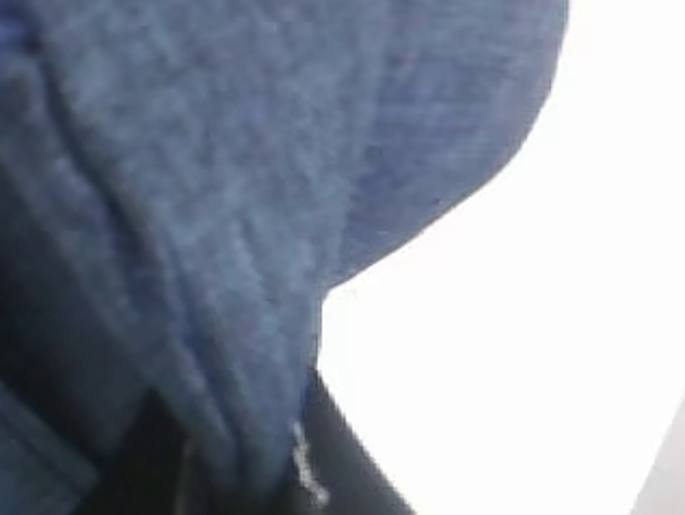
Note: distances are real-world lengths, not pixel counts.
- distance between the spot at pixel (269, 394) and the spot at pixel (610, 40): 47 cm.
- dist the spot at pixel (543, 180) to the spot at pixel (212, 427): 36 cm.
- far object the spot at pixel (508, 204) vs the spot at pixel (249, 373): The spot at pixel (508, 204).
